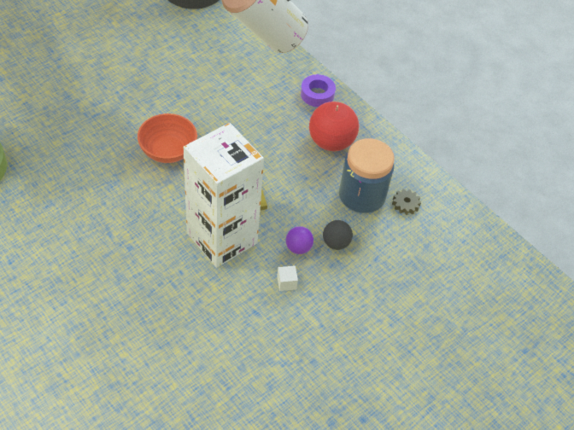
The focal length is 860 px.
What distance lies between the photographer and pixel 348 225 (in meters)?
1.22

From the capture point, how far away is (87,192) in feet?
4.15

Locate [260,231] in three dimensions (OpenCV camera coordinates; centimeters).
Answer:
(-3.9, 2.4, 124.6)

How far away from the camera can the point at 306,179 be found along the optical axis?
1.31 metres

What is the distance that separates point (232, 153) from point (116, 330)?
0.936ft

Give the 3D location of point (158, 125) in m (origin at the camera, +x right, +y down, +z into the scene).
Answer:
(-0.200, -0.139, 1.329)

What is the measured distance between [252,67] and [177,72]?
0.415 ft

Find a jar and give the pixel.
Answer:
(366, 176)

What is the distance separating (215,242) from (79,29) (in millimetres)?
544

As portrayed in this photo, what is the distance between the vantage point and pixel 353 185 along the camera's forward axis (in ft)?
4.04

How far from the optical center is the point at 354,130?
1.31m

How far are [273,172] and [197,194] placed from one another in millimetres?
219

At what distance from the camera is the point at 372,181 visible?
1215 mm

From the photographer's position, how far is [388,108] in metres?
2.34

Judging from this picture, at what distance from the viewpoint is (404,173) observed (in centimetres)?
133.1

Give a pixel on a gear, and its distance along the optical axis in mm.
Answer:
(405, 206), 1281 mm

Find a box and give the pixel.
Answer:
[223, 193]
